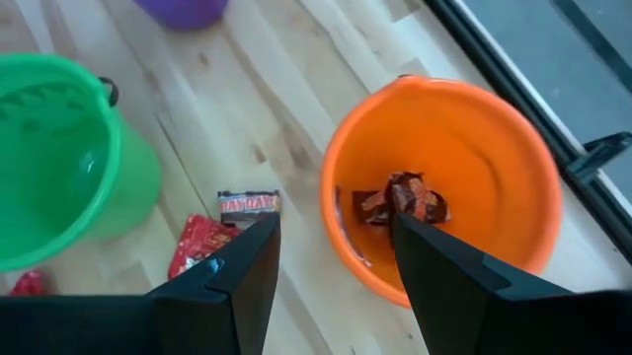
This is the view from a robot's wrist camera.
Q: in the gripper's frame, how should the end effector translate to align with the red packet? 5.4 inches left and 5.2 inches down.
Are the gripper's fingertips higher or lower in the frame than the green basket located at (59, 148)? Lower.
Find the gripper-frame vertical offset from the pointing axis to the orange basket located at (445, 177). 2.4 inches down.
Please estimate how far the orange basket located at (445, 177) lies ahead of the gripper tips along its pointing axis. 8.2 inches.
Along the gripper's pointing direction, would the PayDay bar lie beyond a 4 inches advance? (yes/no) Yes.
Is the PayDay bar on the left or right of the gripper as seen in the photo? Left.
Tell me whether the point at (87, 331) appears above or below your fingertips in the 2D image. Below.
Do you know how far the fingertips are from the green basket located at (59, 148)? 14.5 inches.
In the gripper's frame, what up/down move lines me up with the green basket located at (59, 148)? 1.5 inches down.
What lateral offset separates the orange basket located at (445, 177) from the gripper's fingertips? 4.8 inches right.
